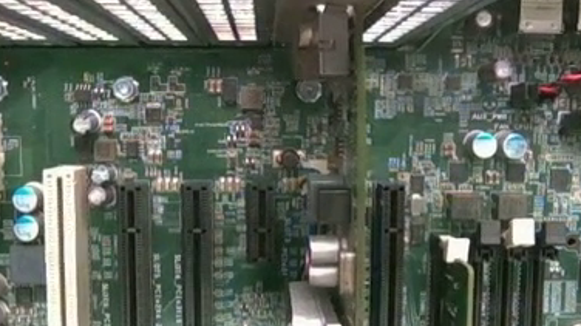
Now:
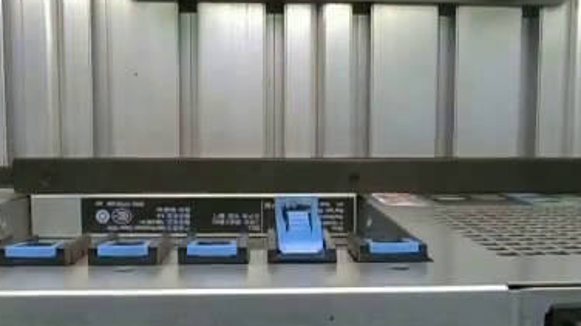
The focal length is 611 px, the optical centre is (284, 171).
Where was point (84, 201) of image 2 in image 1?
out of view
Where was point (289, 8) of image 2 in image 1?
out of view
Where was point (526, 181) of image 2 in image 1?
out of view
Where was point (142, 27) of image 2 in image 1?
out of view
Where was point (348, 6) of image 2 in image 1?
out of view
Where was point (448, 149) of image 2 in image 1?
out of view
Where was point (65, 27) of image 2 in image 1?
out of view
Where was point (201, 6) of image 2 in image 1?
out of view
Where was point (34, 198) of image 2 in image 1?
out of view
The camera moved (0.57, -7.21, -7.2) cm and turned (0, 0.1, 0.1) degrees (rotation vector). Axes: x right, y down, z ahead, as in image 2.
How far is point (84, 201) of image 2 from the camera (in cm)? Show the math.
Match in image 1: out of view, so can't triangulate
Depth ~ 26.4 cm
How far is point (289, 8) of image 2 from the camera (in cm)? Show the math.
Match in image 1: out of view, so can't triangulate
Depth ~ 27.8 cm
